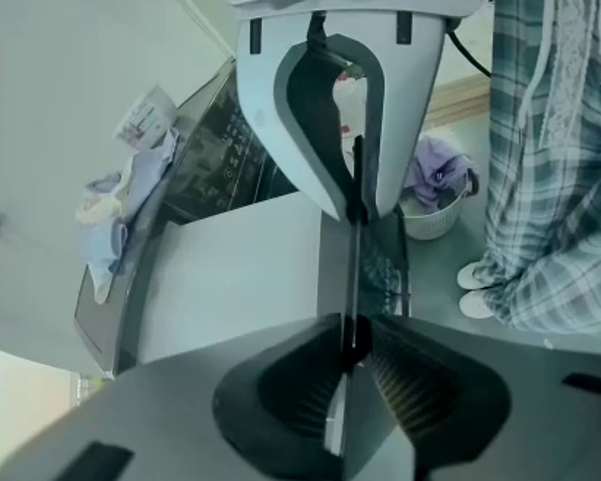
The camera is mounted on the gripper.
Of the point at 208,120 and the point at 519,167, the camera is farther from the point at 208,120.
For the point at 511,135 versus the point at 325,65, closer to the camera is the point at 325,65.
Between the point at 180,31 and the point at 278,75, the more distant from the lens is the point at 180,31.
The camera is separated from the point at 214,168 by 33.0 centimetres.
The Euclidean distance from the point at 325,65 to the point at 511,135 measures 21.6 centimetres.
